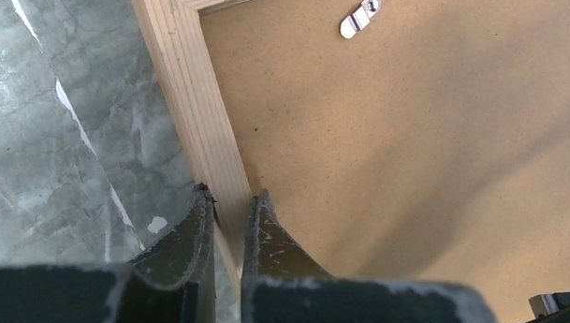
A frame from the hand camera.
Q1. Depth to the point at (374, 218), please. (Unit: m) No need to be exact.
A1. About 0.19 m from the camera.

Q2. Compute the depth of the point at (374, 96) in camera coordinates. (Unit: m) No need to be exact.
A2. Close to 0.17 m.

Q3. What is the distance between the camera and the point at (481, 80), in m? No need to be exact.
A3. I'd say 0.20 m.

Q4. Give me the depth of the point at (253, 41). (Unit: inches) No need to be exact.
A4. 6 in, roughly.

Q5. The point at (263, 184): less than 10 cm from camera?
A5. No

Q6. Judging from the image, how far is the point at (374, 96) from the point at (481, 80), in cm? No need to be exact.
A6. approx 6 cm

